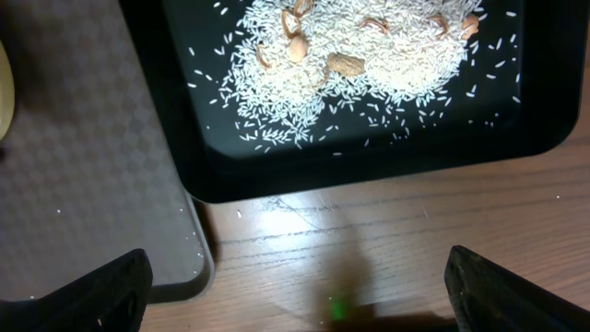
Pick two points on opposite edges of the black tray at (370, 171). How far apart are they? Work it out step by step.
Physical span ≈ 28.3 cm
Edge pixels: (154, 101), (579, 101)
Span in pixels = 579 - 154 = 425 px
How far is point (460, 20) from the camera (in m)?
0.206
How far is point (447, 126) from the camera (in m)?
0.234
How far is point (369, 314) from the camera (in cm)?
30.6
